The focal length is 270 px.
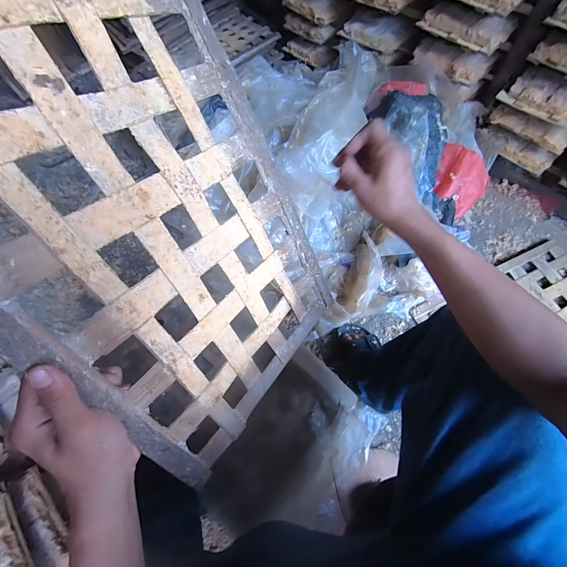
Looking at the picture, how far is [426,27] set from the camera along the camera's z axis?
765 millimetres

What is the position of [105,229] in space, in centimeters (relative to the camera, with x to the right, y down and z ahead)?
(-15.6, -4.7, 23.5)

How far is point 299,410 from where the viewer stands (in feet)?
1.988

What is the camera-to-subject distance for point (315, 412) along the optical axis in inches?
23.57

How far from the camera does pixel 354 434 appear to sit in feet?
1.998

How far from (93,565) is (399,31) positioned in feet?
4.298

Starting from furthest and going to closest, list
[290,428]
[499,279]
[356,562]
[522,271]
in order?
[522,271]
[290,428]
[356,562]
[499,279]

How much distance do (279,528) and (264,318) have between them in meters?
0.292

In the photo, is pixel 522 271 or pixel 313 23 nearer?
pixel 522 271

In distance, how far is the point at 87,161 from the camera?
0.741ft

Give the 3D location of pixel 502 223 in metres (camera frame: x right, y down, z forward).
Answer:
(0.727, -0.200, 0.886)

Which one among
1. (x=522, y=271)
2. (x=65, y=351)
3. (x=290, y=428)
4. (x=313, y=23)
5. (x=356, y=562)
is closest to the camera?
(x=65, y=351)

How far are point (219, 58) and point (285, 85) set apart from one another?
26.33 inches

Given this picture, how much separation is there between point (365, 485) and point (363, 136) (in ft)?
2.482

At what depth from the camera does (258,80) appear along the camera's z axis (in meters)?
0.861

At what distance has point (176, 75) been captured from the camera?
0.270 metres

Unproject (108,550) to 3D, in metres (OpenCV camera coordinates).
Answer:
(-0.139, 0.212, 0.212)

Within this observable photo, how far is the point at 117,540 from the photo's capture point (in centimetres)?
21.9

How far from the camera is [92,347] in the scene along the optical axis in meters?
0.231

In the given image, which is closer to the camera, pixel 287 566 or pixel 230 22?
pixel 287 566

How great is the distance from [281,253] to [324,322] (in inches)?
17.67

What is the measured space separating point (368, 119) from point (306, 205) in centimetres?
30.5

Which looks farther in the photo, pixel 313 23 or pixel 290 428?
pixel 313 23
